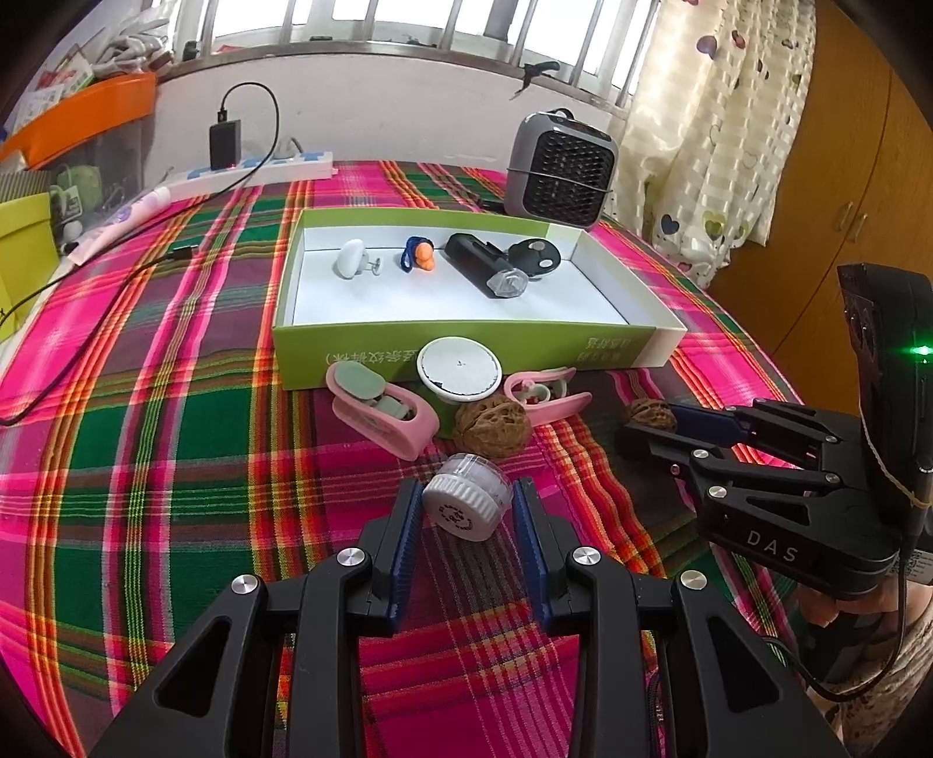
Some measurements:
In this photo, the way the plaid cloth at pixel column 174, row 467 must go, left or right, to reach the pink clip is right.
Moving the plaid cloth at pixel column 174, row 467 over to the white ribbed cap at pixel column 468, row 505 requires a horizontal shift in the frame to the right.
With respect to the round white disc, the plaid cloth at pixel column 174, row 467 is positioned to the left in the frame.
